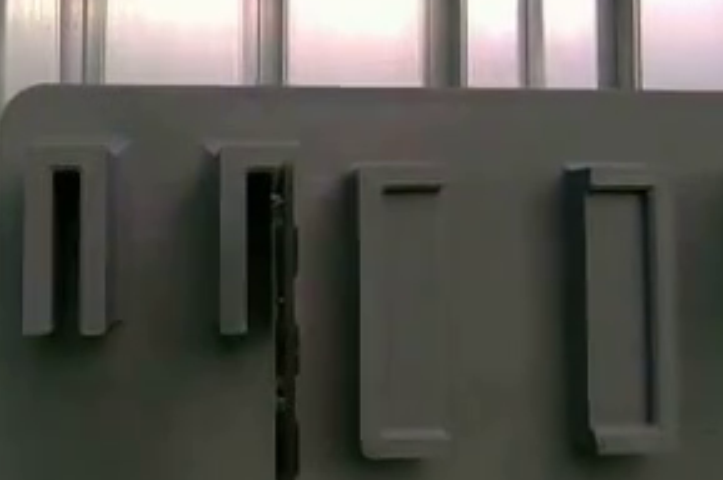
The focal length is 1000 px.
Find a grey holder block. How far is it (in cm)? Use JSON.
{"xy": [616, 203], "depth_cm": 20.2}
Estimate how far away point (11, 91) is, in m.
0.211
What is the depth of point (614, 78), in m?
0.224
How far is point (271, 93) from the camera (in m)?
0.208
